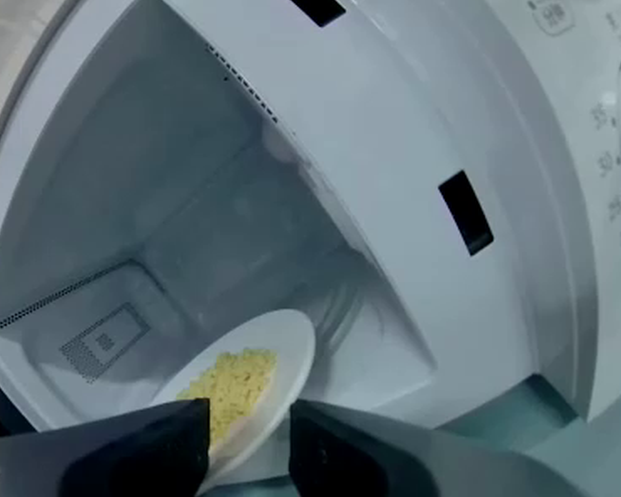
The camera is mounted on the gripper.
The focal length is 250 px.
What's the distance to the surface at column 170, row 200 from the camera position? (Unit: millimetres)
I'd say 290mm.
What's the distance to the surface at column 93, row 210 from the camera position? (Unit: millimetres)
I'd say 158mm.
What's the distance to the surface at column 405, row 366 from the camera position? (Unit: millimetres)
I'd say 105mm.
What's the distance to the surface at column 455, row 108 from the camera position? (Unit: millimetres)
I'd say 63mm.
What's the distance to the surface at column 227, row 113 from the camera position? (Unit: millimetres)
I'd say 197mm.
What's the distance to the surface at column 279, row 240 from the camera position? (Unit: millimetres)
I'd say 361mm.
